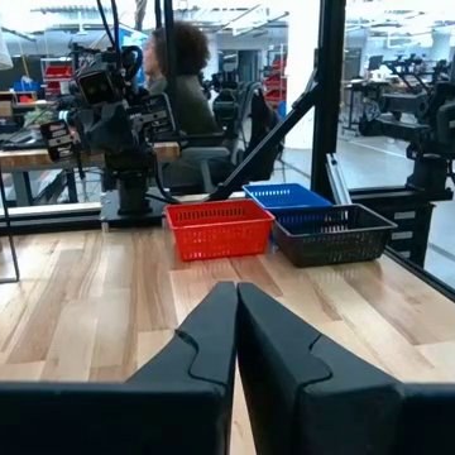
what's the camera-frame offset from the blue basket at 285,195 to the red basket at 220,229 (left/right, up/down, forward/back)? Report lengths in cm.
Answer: 13.1 to the left, 6.6 down and 19.1 back
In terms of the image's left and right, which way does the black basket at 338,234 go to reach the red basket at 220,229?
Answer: left
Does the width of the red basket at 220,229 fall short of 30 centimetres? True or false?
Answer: true
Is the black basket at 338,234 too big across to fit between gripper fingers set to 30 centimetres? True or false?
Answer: false
